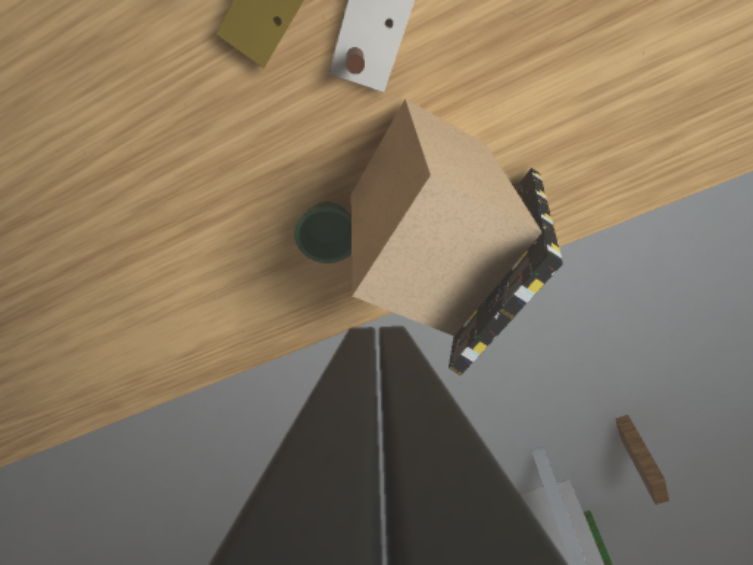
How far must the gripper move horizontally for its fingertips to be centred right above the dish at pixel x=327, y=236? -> 17.5 cm
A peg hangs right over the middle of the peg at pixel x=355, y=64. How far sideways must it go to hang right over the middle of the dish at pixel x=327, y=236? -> 15.8 cm
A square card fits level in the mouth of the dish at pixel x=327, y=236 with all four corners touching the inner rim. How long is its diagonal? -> 5.3 cm
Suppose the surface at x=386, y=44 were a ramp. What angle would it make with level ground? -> 0°
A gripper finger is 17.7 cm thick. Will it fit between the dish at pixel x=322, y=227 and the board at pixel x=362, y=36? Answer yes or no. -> No
